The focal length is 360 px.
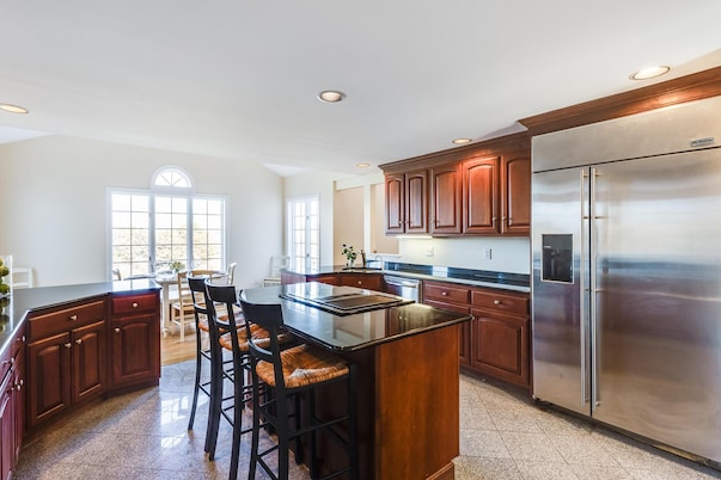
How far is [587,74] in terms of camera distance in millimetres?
2047

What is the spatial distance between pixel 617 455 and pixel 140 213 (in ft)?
21.0

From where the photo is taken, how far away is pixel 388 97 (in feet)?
7.83

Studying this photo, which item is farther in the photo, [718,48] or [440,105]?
[440,105]

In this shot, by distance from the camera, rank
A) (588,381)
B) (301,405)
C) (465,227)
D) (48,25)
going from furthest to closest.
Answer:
(465,227) → (588,381) → (301,405) → (48,25)

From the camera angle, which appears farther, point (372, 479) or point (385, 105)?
point (385, 105)

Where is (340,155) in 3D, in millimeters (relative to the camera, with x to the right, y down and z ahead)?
(-239, -982, 4135)

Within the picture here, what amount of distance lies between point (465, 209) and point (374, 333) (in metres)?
2.44

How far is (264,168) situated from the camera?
6.86 meters

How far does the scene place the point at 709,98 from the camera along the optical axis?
2.04 meters

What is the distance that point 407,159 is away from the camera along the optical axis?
4.31m

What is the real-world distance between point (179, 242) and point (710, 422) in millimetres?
6502

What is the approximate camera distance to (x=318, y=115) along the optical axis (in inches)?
107

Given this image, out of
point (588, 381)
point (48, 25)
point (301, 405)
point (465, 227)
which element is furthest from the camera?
point (465, 227)

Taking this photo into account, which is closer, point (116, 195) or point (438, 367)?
point (438, 367)

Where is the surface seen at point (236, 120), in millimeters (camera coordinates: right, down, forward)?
(-998, -964, 2825)

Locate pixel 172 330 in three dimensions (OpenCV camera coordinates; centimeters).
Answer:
(-267, 128, 500)

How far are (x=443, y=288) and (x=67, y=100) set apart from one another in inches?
134

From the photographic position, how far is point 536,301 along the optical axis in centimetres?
282

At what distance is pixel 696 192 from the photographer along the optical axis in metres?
2.08

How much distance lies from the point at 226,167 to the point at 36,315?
4567 mm

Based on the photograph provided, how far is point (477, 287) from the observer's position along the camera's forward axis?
3315 millimetres

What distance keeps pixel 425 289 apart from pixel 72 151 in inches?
210
